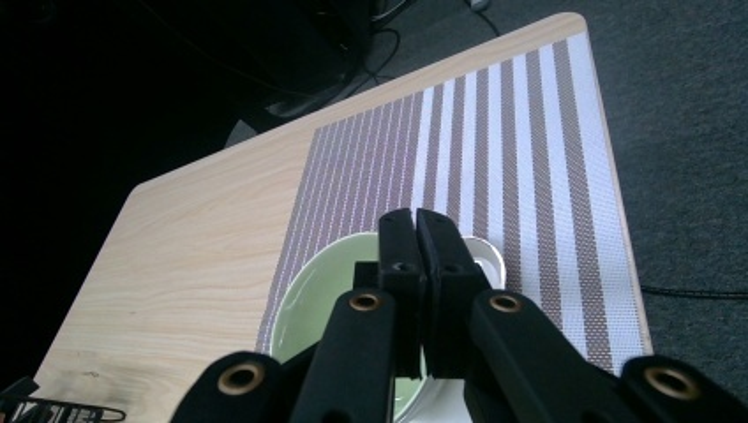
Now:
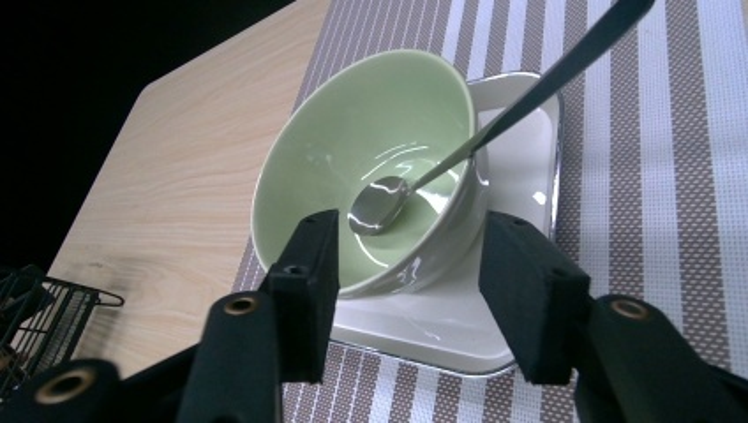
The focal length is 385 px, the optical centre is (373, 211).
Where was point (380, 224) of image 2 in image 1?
hidden
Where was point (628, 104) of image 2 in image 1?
[551, 265]
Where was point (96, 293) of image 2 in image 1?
[100, 410]
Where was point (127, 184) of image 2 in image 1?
[122, 288]
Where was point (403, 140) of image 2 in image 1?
hidden
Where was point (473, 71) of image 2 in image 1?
hidden
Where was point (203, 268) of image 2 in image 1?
hidden
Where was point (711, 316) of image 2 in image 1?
out of view
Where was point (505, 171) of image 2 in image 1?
hidden
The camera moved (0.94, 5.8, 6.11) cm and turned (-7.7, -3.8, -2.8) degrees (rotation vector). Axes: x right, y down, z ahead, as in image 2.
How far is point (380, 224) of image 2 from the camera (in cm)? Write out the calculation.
In image 1: hidden, so can't triangulate
Estimated depth: about 21.4 cm
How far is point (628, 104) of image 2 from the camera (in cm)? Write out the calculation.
In image 1: (551, 265)
Lens distortion: small
With the camera's turn undone = (551, 265) rotated by (7.7, 3.8, 2.8) degrees = (579, 223)
Parallax in y = 223 - 104 = 119 px
Pixels from centre = 223 - 211 = 12 px
Depth = (focal length * move down - pixels from centre * move ahead) / parallax = (385 * 5.8 - 12 * 6.11) / 119 = (2233 - 73.32) / 119 = 2159.68 / 119 = 18.1 cm
